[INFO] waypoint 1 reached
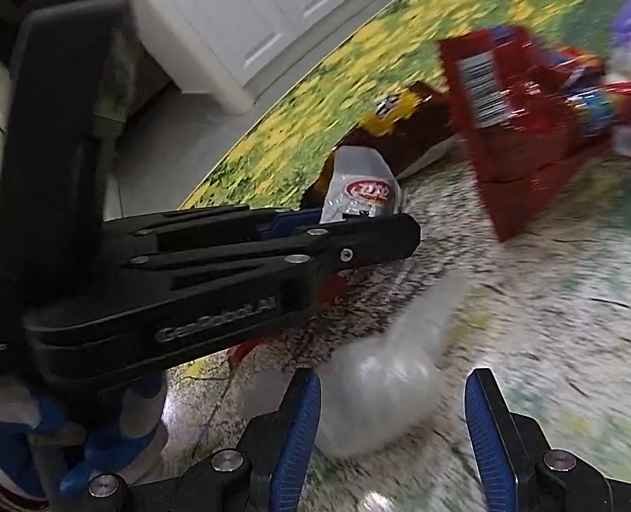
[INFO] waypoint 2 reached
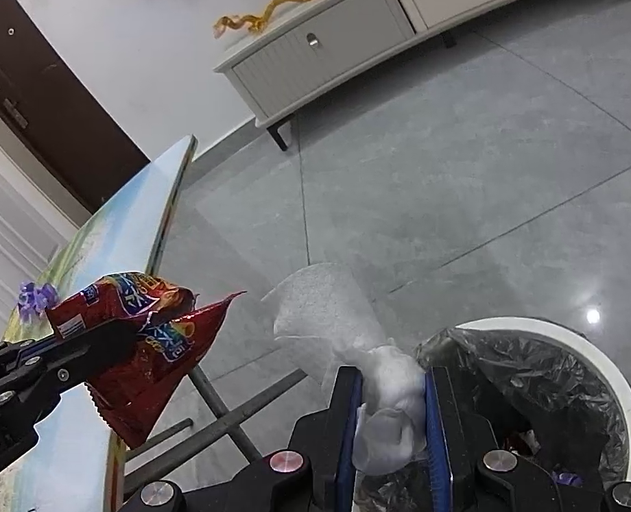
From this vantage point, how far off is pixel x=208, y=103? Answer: around 1.666 m
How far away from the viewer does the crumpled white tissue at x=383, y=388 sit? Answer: around 0.111 m
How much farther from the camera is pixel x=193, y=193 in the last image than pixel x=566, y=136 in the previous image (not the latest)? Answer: 1.675 m
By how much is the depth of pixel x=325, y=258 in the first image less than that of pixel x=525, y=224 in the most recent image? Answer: 0.561 m
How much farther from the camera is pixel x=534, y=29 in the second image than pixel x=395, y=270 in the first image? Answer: 0.988 m
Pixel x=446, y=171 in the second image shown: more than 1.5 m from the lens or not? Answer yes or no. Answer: no
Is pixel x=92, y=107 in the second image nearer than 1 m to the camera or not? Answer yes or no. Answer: no
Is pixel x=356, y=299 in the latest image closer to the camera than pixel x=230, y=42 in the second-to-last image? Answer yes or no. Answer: yes
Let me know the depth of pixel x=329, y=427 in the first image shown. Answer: around 0.141 m
